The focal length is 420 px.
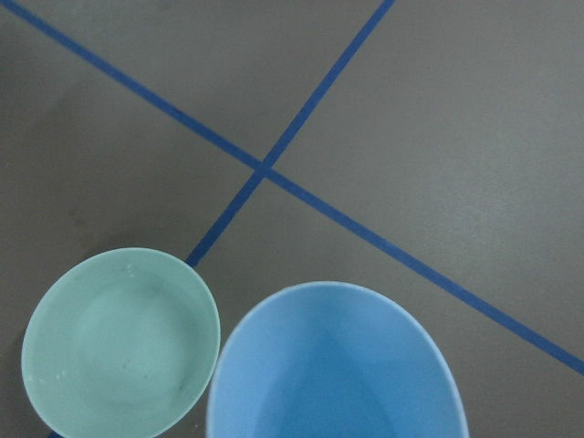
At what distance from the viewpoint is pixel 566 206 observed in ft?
1.24

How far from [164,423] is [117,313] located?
8.9 cm

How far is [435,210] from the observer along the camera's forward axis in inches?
14.38

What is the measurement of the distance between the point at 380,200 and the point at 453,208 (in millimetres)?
65

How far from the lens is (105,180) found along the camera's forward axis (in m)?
0.35

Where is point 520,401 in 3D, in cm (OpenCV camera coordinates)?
(17.2, 13.9, 31.5)

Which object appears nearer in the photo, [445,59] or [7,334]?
[7,334]

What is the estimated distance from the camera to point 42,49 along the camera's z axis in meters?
0.39

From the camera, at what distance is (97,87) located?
0.38 m

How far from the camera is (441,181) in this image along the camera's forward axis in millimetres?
376

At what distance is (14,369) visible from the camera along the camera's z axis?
0.29 m

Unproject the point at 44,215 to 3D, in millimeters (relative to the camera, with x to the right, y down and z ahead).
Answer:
(-197, -1, 333)

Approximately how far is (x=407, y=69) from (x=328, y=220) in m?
0.18

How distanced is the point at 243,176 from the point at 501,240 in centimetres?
22.8

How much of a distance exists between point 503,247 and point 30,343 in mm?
361

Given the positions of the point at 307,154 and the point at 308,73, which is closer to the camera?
the point at 307,154

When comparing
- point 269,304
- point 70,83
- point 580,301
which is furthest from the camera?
point 70,83

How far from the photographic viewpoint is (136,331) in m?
0.30

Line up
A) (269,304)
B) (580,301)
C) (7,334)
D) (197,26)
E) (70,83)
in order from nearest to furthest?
(269,304) < (7,334) < (580,301) < (70,83) < (197,26)

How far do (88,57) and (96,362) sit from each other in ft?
0.89

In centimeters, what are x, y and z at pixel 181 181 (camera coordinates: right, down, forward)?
(-9.3, -3.1, 35.4)

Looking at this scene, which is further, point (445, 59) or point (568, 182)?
point (445, 59)

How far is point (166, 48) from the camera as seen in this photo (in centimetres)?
40.0
